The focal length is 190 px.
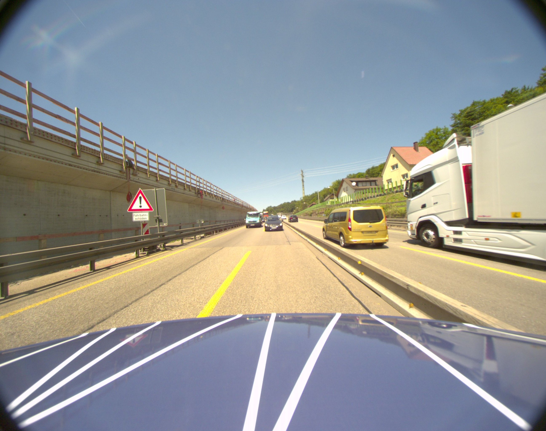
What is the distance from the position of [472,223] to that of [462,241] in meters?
0.66

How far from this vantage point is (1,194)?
6662 mm

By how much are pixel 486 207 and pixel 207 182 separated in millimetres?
23628

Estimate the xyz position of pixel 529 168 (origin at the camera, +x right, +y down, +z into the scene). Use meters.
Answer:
(5.92, -1.13, 4.45)

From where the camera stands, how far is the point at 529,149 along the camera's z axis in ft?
14.6

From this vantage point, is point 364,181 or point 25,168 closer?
point 25,168

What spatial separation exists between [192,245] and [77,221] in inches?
213

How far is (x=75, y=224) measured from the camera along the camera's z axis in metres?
9.06

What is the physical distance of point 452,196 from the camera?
254 inches

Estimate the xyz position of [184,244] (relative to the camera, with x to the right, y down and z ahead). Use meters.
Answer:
(-5.97, 1.77, 12.84)

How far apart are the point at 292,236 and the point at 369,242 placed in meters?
8.79

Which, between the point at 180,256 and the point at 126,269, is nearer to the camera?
the point at 126,269

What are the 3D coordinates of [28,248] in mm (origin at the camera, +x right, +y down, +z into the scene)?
(-9347, 1184, 7304)

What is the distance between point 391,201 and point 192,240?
74.3 ft

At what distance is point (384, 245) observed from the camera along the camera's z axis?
6.20m

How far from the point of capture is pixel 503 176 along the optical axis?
5014 millimetres

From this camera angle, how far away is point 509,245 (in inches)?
194

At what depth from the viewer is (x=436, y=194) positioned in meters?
7.21

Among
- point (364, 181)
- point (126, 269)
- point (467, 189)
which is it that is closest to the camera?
point (467, 189)

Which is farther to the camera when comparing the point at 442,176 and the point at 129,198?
the point at 129,198

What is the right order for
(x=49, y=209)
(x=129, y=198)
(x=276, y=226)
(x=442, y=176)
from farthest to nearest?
(x=276, y=226), (x=129, y=198), (x=49, y=209), (x=442, y=176)

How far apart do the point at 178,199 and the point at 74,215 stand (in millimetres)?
9000

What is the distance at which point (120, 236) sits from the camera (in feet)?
38.0
